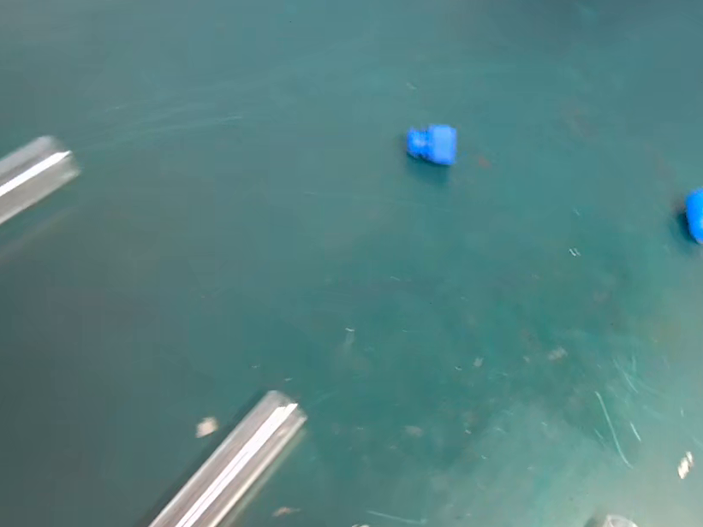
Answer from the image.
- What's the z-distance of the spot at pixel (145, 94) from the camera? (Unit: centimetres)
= 27.2
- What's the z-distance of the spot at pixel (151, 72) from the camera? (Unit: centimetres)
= 27.8
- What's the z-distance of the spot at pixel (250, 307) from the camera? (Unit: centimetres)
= 22.9
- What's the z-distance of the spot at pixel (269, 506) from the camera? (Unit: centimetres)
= 19.4
